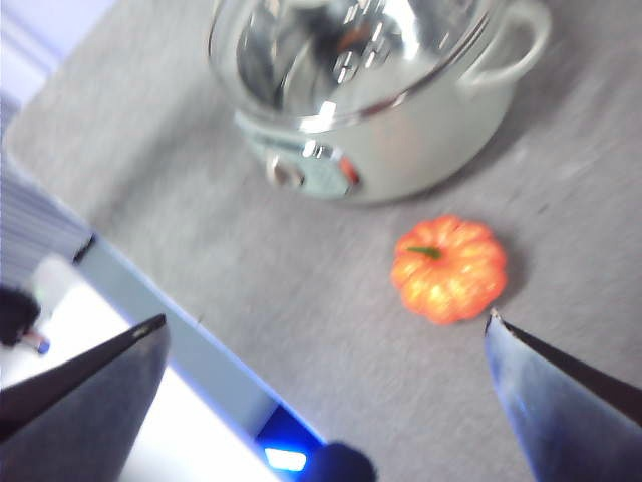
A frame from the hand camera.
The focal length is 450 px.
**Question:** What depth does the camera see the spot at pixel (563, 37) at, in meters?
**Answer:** 0.426 m

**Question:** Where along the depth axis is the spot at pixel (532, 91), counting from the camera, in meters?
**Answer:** 0.416 m

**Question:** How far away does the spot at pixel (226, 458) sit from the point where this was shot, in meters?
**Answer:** 0.381 m

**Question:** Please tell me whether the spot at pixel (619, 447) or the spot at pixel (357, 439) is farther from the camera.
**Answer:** The spot at pixel (357, 439)

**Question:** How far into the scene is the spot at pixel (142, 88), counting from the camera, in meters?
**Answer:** 0.643 m

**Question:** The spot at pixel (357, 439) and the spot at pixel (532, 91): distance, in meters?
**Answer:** 0.339 m

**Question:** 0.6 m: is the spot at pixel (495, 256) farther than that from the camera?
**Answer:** No

